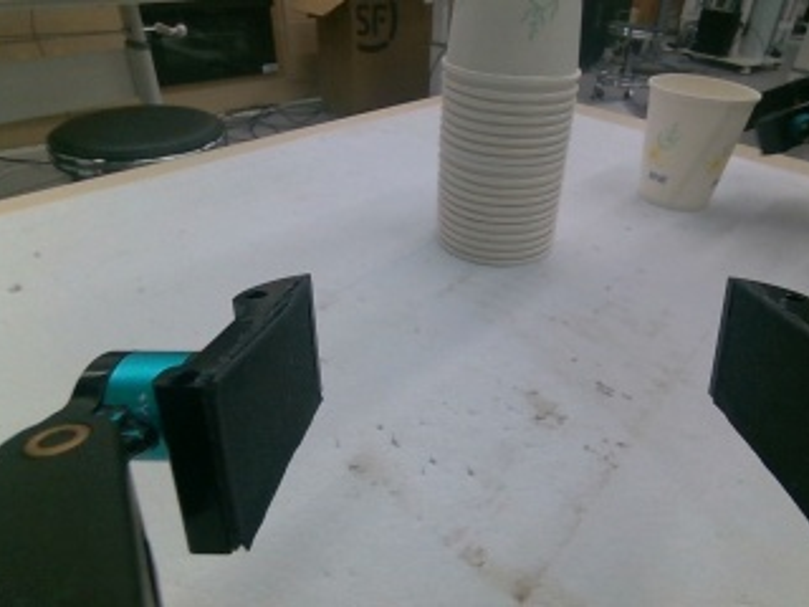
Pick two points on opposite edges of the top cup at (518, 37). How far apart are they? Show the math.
Actual span ~ 6.1 cm
Edge pixels: (451, 37), (577, 37)
Apparent span = 577 - 451 = 126 px
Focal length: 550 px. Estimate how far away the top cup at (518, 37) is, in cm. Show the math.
Depth = focal length * actual span / apparent span = 550 * 6.1 / 126 = 26.6 cm
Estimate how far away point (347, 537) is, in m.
0.170
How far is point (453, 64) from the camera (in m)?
0.273
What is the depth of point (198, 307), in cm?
26.3
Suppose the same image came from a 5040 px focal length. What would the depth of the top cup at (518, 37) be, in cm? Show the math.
Depth = focal length * actual span / apparent span = 5040 * 6.1 / 126 = 244.0 cm
